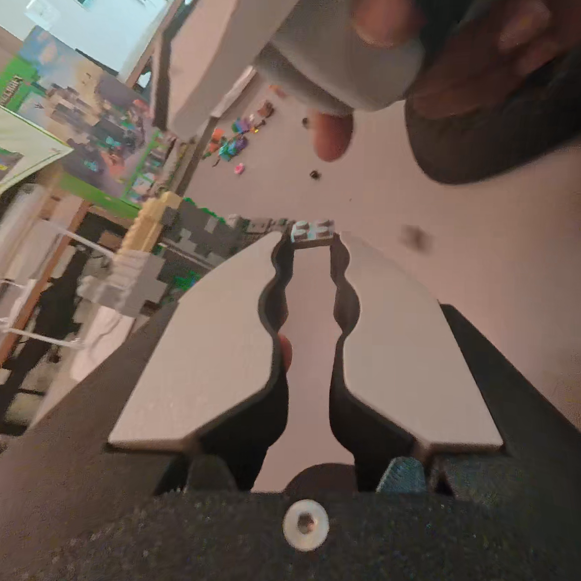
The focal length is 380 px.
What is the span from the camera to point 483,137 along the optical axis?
0.202m

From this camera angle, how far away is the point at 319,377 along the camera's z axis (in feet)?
0.812

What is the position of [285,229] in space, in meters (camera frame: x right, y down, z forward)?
(-0.003, -0.055, 0.336)

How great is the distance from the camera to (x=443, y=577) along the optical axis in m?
0.046

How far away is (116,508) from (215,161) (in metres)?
0.559

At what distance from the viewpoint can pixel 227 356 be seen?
0.080m

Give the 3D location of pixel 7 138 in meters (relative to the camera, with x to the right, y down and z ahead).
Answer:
(-0.347, -0.189, 0.475)

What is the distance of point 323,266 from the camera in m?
0.287

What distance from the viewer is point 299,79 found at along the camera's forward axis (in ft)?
0.396

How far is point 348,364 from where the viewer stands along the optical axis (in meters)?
0.078

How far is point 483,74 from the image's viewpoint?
13.3cm

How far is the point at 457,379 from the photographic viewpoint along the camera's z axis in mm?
74

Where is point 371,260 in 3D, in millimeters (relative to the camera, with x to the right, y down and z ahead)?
(25, -9, 110)
